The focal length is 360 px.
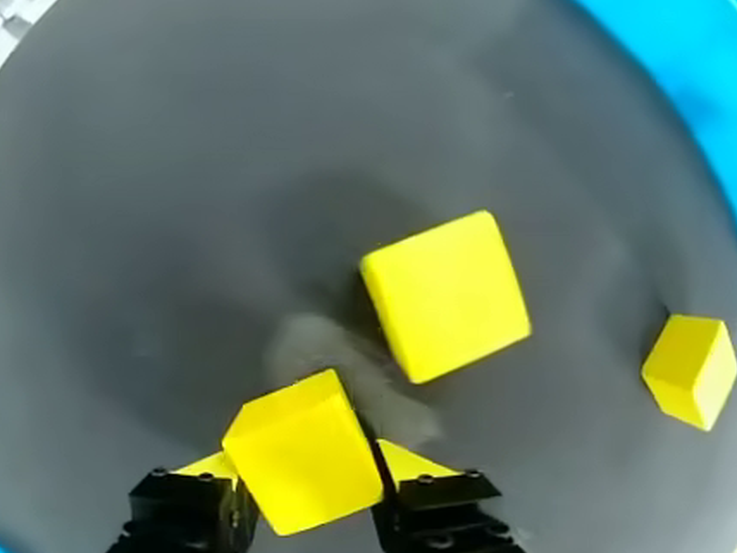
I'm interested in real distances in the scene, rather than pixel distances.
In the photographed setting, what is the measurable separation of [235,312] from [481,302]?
70mm

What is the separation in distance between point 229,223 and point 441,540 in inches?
4.02

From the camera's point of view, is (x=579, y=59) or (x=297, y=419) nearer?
(x=297, y=419)

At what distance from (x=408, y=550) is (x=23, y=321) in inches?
6.21

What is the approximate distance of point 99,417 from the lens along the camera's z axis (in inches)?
3.83

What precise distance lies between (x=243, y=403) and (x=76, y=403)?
7.0cm

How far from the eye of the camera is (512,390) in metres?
0.108

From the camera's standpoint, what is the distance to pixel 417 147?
0.108m

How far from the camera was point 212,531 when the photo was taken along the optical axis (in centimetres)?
5.9

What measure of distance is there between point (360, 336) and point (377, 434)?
3.2 centimetres

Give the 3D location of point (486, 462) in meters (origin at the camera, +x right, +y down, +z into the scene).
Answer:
(0.042, 0.061, 0.107)

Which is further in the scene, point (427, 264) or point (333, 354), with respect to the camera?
point (333, 354)

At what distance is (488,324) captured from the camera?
0.253ft

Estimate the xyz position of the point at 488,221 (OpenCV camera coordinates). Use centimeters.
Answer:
(2.7, -1.3, 7.8)

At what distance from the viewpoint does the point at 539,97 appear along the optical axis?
0.368 feet

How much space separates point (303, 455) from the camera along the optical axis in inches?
3.03

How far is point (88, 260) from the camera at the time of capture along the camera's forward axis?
99 mm

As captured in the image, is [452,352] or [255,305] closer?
[452,352]

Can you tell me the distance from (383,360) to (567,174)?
0.299 ft

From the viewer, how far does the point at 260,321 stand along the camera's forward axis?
0.338ft

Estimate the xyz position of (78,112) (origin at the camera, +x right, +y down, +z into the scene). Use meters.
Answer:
(-0.111, -0.070, 0.099)
